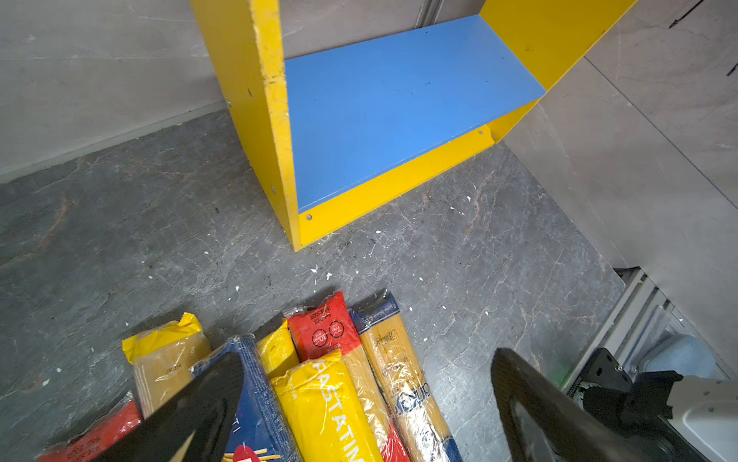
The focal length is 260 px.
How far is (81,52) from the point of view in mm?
333

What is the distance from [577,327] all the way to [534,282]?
102 mm

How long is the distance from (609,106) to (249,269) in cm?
68.7

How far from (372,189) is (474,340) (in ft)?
0.959

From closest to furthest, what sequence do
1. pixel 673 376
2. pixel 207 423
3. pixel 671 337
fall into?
pixel 207 423
pixel 673 376
pixel 671 337

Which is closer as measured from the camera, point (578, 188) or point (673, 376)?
point (673, 376)

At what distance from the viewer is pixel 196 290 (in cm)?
36.6

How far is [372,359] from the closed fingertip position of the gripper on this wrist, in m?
0.297

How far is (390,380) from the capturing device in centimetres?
35.0

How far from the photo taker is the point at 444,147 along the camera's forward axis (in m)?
0.545

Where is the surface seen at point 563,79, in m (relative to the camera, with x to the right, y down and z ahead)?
(0.390, -0.261, 0.518)

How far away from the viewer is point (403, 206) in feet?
1.590

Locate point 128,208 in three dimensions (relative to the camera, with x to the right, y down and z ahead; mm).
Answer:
(-358, -14, 384)

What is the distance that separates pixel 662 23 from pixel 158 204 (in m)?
0.809

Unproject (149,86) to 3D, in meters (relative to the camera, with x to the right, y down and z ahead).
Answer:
(-0.350, -0.196, 0.411)

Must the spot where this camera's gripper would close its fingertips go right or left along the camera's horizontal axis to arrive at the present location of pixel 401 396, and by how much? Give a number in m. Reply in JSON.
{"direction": "right", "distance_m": 0.044}

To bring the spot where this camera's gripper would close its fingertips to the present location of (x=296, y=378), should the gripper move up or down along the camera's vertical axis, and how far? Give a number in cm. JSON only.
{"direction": "down", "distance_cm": 12.8}

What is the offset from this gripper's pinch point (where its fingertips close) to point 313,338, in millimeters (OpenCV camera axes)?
(-74, 99, 254)

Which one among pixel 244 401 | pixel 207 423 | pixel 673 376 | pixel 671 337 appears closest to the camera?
pixel 207 423

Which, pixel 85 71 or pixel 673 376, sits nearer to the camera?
pixel 673 376

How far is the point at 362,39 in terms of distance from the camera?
599 mm

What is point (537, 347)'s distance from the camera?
44.1cm

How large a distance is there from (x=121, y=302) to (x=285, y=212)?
0.862 feet

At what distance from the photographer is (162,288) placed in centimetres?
35.7

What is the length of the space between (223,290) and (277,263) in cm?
8.0

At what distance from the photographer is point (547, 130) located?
1.907ft
